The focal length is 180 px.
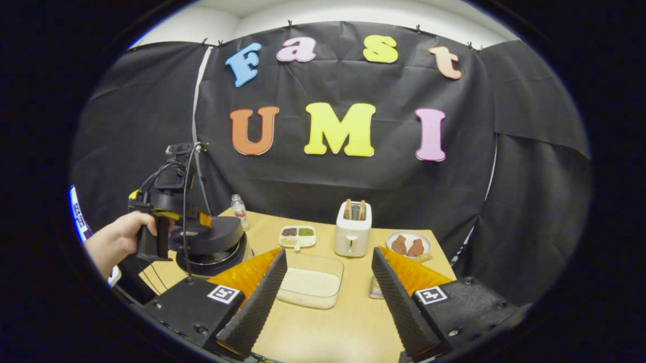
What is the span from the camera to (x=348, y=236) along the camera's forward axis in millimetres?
565

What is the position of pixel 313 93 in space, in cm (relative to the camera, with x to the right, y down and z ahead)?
(-5.5, -52.7, 82.0)

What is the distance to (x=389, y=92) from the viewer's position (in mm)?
755

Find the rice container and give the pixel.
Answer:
(309,282)

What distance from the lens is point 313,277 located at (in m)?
0.481

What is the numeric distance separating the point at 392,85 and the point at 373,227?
87.9 centimetres

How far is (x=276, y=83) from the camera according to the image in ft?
2.664

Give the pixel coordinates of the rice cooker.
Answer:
(211, 253)

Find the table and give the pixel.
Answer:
(326, 338)

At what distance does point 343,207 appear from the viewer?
0.699 metres

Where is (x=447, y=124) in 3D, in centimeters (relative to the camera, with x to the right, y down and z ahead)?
(64.2, -34.1, 70.4)

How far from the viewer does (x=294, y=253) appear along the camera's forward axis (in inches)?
23.98

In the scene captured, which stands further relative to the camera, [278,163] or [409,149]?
[278,163]

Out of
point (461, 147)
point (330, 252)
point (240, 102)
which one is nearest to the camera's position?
point (330, 252)

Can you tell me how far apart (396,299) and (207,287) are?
0.350 feet

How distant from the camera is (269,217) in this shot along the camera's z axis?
88.8 centimetres

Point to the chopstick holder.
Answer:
[376,290]

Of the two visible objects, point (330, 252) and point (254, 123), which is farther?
point (254, 123)

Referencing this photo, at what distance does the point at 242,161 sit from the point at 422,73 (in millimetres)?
1165

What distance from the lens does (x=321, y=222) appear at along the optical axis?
96.1cm

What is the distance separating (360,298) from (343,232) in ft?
0.856
